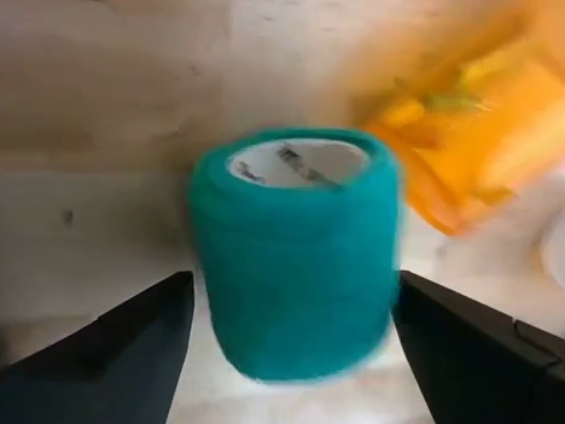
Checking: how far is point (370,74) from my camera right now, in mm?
About 103mm.
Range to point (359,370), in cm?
About 17.3cm.
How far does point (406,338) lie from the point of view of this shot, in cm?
About 9.8cm.
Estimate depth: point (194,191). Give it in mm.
About 79mm.
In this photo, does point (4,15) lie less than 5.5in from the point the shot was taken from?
Yes.
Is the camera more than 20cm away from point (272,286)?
No.
